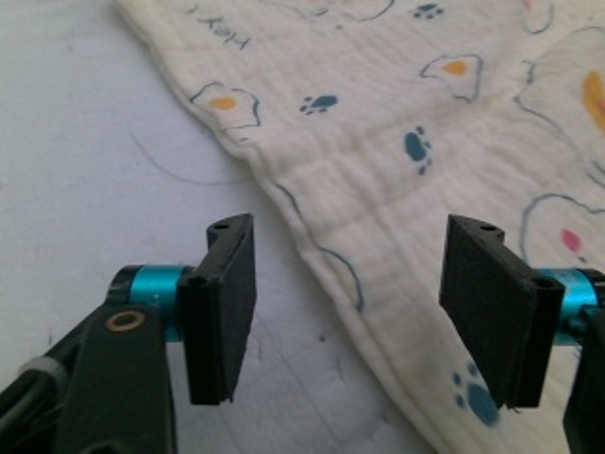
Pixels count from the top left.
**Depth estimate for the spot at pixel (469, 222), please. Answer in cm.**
9.5

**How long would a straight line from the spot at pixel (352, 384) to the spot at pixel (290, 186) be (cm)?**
6.7

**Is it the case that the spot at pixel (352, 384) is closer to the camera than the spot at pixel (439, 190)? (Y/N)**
Y.

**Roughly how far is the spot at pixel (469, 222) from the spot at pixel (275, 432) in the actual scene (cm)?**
6.8

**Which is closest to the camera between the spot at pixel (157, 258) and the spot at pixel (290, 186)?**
spot at pixel (157, 258)

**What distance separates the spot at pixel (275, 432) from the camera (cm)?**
9.7

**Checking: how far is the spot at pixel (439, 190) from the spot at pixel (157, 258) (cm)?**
9.8

